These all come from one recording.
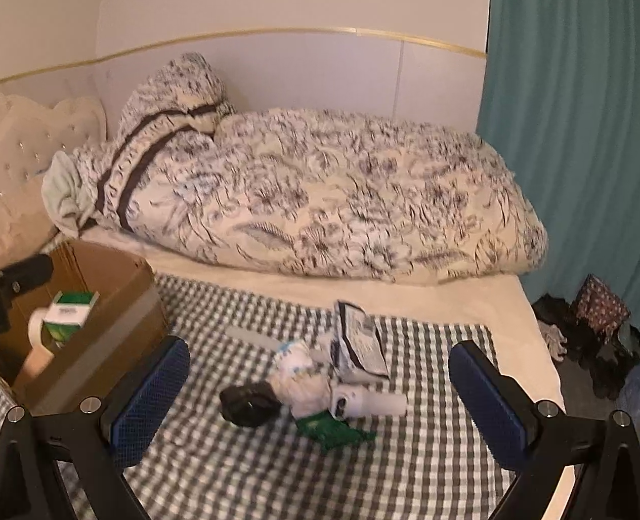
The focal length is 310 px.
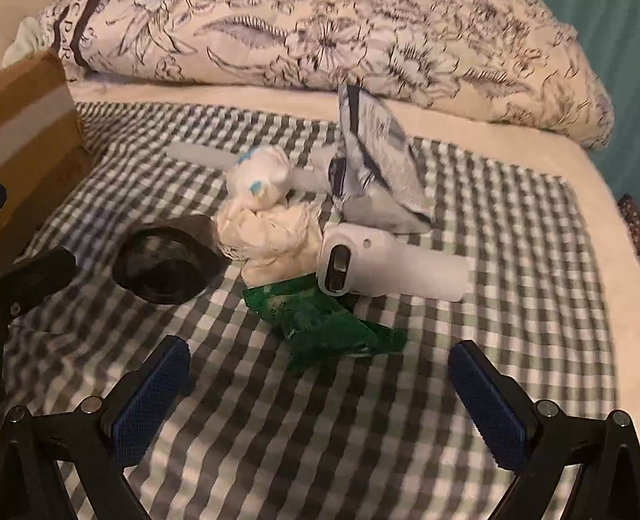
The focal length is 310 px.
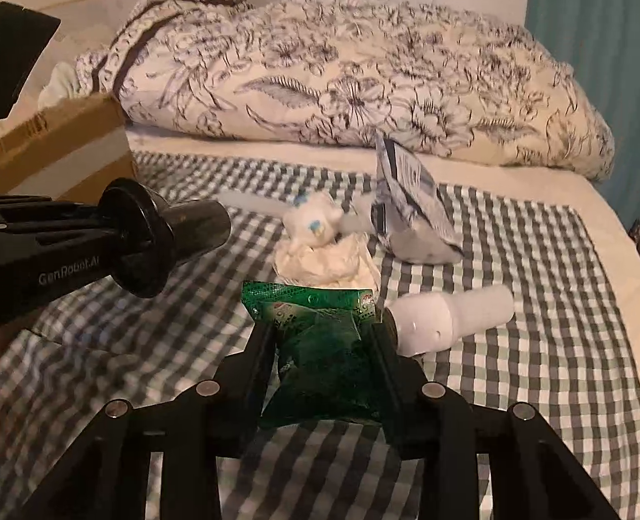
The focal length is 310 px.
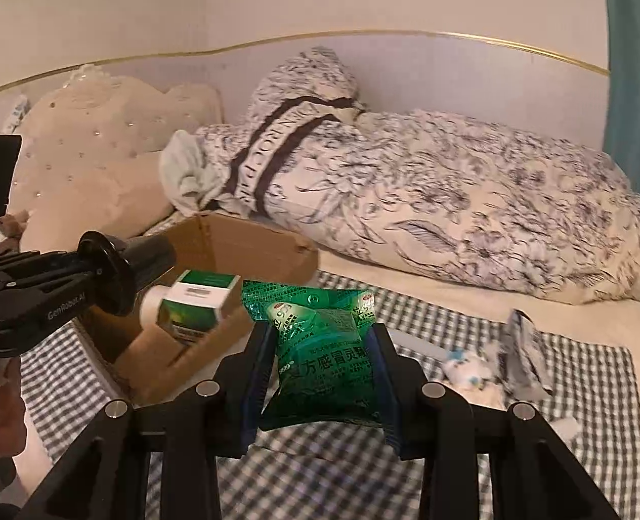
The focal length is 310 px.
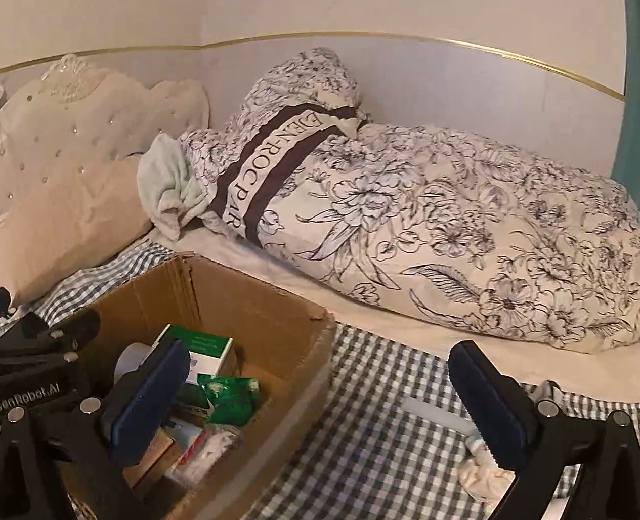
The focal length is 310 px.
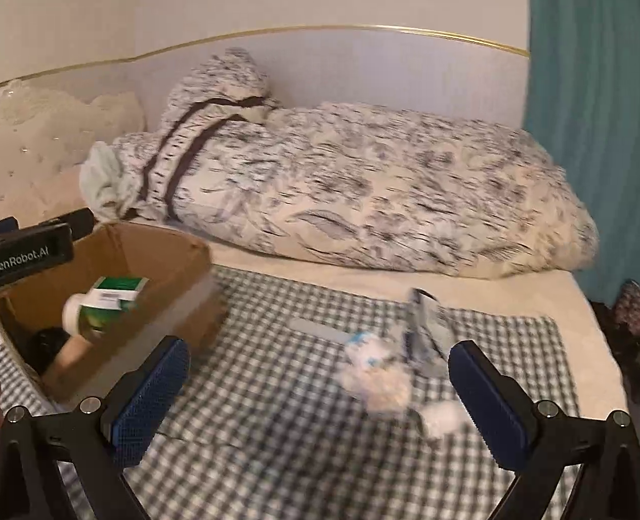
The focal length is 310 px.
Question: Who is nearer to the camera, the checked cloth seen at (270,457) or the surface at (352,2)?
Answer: checked cloth seen at (270,457)

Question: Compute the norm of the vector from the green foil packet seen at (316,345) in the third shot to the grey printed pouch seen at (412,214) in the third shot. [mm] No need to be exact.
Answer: 141

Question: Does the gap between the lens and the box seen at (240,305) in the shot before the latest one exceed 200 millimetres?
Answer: yep

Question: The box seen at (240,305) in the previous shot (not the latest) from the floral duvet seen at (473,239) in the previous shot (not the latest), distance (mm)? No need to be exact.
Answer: 378

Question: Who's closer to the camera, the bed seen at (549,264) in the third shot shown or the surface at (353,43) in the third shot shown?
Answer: bed seen at (549,264) in the third shot shown

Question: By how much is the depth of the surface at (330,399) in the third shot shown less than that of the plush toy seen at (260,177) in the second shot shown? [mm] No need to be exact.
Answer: 103

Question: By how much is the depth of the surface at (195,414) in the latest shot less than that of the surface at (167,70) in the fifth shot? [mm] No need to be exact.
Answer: 991

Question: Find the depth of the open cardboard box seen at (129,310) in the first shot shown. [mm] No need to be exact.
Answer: 358

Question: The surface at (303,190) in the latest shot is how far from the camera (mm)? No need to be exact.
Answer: 591

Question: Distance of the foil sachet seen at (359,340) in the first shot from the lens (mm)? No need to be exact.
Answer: 438

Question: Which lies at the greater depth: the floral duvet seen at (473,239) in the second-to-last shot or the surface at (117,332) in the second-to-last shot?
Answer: floral duvet seen at (473,239) in the second-to-last shot

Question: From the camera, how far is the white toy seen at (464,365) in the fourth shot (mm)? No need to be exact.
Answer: 335

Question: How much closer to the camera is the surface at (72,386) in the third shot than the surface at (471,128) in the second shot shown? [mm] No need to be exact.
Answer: 194

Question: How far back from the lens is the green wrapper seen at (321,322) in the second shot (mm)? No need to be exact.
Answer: 163

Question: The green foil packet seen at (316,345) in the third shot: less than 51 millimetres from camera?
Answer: nope

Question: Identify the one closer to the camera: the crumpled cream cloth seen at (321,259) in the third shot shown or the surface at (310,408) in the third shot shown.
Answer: surface at (310,408) in the third shot shown

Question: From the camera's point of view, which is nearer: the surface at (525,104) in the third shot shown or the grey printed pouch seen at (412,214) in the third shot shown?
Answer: grey printed pouch seen at (412,214) in the third shot shown

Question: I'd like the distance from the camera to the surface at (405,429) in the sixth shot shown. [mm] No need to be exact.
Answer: 318

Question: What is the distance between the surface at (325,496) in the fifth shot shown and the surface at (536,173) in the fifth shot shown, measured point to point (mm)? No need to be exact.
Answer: 748

